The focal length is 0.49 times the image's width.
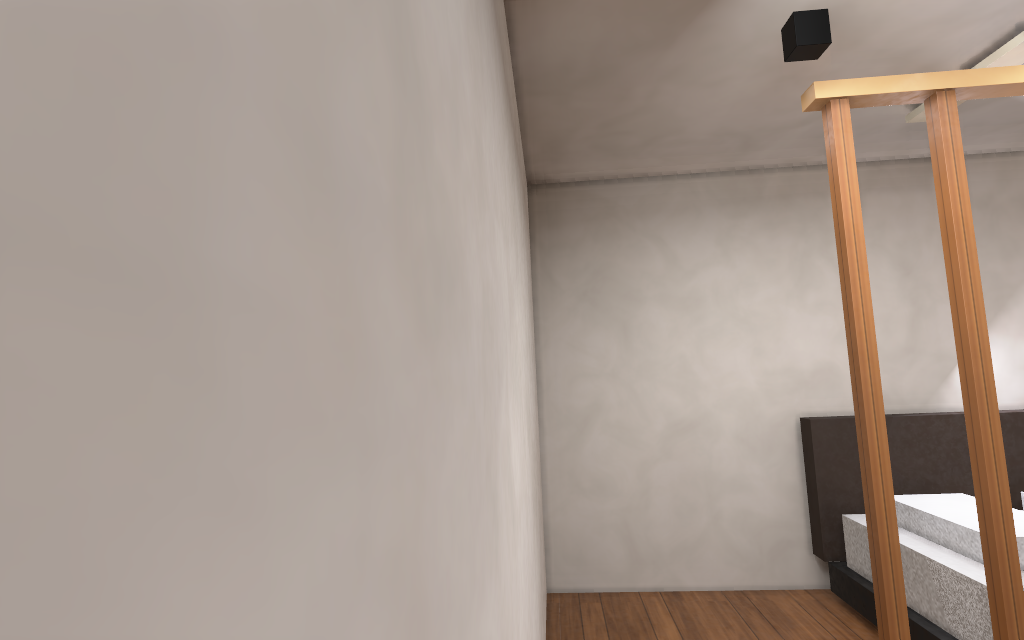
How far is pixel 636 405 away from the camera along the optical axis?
3.50 m

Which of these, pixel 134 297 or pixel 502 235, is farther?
pixel 502 235

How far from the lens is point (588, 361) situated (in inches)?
139.89

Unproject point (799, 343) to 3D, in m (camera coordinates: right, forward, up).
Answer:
(1.914, 3.462, -0.156)

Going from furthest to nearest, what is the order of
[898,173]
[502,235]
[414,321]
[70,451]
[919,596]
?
[898,173] > [919,596] > [502,235] > [414,321] > [70,451]

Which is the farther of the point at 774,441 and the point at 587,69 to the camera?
the point at 774,441

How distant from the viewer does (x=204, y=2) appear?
6.36 inches

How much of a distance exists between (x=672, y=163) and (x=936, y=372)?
86.08 inches

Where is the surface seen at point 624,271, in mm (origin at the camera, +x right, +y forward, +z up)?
(778, 3595, 335)

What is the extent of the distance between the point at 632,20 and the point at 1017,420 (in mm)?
3376

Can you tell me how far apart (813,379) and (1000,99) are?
1.80m

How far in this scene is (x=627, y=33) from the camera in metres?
2.08

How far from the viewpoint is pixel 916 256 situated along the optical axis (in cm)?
346.1

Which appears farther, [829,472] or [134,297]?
[829,472]

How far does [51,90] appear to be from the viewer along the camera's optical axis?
0.358ft

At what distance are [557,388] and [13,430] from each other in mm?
3505

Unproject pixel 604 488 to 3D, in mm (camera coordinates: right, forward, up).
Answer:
(616, 3464, -1122)

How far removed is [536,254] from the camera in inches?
143.81

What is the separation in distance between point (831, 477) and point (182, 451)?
12.570 feet

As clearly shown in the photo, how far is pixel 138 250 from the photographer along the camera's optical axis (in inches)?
5.13

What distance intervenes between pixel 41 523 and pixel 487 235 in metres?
0.86

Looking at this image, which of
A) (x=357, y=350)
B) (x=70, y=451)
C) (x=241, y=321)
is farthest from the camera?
(x=357, y=350)

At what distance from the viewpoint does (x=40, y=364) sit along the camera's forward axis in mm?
104
